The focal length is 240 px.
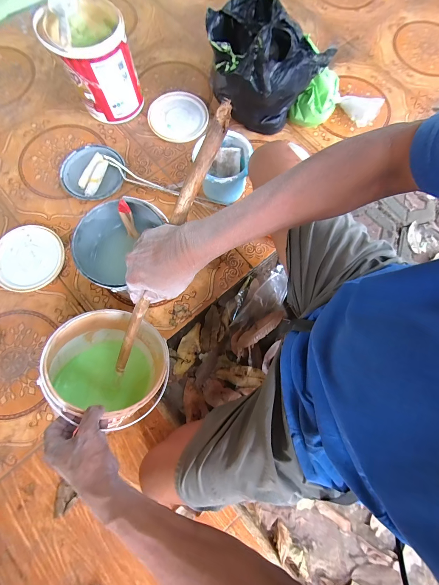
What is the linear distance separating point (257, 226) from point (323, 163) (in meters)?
0.08

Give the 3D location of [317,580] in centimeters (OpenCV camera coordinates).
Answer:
(21.3, 62.5, 50.1)

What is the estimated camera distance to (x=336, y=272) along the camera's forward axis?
1.315 feet

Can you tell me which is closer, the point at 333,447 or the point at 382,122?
the point at 333,447

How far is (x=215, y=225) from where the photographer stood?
0.26 m

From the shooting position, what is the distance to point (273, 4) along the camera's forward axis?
559mm

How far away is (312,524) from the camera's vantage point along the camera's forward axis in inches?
20.99

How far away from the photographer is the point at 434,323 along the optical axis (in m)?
0.23

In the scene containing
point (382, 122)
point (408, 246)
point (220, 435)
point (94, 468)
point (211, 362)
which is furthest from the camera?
point (382, 122)

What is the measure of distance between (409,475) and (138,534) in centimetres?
26.2

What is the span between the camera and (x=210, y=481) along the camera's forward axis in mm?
390

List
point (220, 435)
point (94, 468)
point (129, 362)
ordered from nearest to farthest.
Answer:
point (94, 468) < point (220, 435) < point (129, 362)

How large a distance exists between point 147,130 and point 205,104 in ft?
0.63

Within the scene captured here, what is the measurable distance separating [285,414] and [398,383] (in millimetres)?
181

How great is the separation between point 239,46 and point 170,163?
1.124ft

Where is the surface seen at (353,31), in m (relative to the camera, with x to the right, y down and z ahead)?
(0.471, -0.910, 0.861)

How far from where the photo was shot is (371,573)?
1.655ft

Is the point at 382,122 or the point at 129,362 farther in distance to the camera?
the point at 382,122

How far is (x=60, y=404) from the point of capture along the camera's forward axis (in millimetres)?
344

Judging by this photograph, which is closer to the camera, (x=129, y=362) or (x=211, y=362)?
(x=129, y=362)

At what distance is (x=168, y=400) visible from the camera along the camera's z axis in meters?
0.60

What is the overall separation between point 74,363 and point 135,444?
0.23 metres

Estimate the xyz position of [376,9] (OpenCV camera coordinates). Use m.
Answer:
(0.576, -1.031, 0.899)
